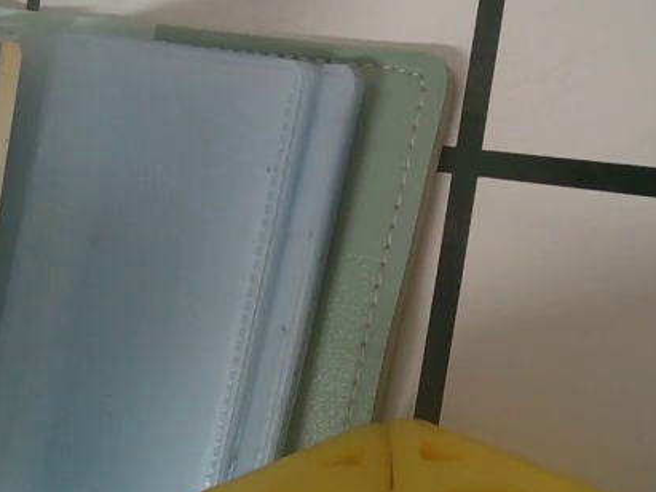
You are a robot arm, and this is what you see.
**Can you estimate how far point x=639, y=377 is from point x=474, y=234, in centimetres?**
That's roughly 3 centimetres.

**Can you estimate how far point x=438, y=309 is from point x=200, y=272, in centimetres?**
That's roughly 4 centimetres.

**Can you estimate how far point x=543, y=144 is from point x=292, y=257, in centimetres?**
That's roughly 4 centimetres.

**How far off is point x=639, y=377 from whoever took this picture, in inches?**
Somewhere near 3 inches.

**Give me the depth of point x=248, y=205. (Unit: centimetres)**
10 centimetres, roughly.

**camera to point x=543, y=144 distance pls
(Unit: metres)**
About 0.09 metres.

